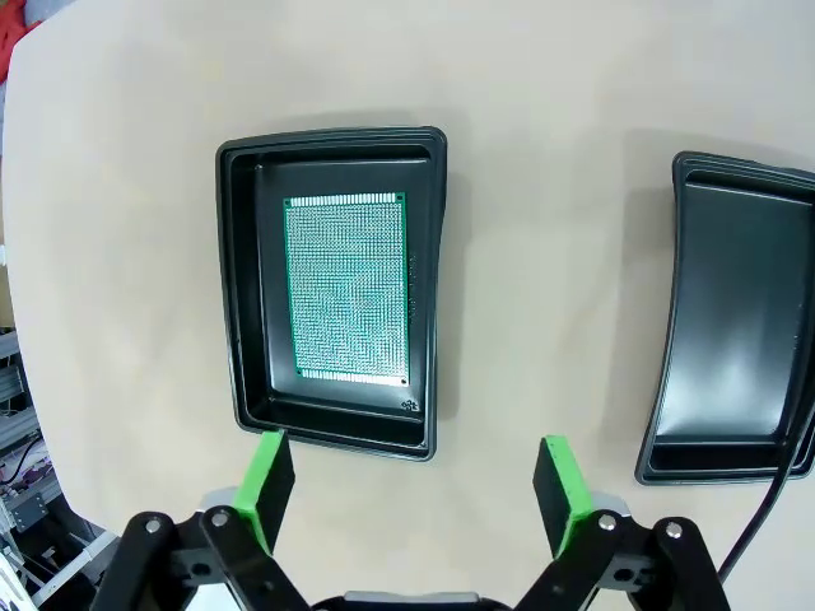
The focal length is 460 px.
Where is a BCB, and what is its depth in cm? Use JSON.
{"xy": [347, 287], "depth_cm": 28.2}
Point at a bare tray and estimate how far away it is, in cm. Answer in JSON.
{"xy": [732, 331], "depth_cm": 23.2}
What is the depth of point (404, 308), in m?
0.277
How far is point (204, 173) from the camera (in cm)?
28.7
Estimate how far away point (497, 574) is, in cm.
31.4
